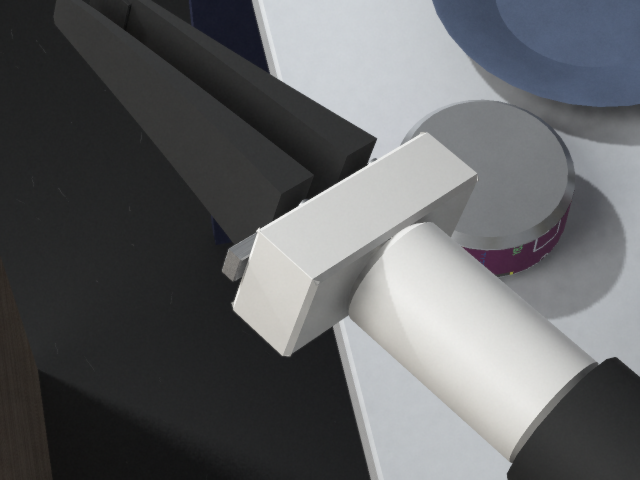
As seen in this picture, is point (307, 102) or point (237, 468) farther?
point (237, 468)

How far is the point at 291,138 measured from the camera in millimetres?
527

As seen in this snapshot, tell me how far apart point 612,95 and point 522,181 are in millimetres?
83

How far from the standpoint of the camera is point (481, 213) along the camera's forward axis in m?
0.723

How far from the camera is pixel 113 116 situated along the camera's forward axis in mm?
1657

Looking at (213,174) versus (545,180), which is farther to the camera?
(545,180)

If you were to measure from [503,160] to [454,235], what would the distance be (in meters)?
0.048

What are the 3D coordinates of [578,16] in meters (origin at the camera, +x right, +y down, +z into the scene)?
(0.136, -0.117, 0.824)

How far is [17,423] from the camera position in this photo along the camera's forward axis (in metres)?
1.208

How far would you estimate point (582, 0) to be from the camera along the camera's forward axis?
0.830 meters

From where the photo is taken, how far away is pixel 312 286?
1.551 feet

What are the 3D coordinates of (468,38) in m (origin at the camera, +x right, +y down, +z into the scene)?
(0.076, -0.103, 0.799)

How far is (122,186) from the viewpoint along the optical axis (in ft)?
5.285

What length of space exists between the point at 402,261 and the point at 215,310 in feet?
3.471

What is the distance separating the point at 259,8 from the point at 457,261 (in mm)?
380

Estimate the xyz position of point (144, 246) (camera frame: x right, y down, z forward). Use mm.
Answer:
(-176, 7, 1573)

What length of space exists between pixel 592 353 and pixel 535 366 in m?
0.263

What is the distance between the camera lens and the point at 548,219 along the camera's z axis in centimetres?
72.3

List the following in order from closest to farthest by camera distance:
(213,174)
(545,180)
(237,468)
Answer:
(213,174) < (545,180) < (237,468)

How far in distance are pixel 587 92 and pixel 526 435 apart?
0.348 meters

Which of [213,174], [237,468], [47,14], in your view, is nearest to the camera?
[213,174]

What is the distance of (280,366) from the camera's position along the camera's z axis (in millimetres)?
1503
